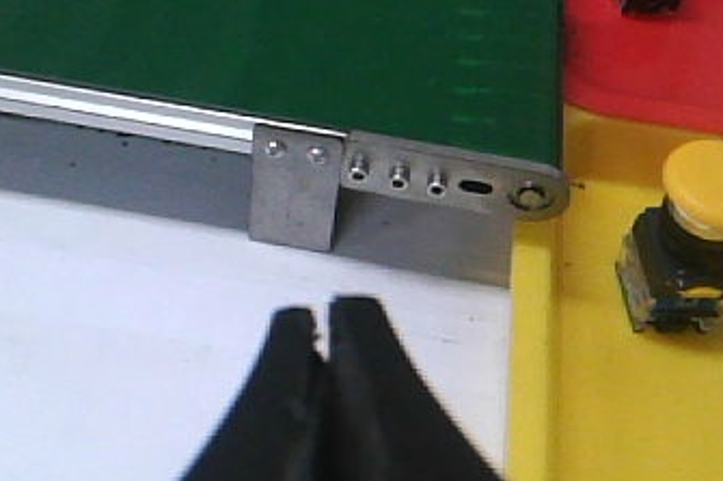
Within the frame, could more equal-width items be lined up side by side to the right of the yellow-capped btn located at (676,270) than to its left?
No.
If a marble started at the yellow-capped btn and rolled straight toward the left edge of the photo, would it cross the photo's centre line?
Yes.
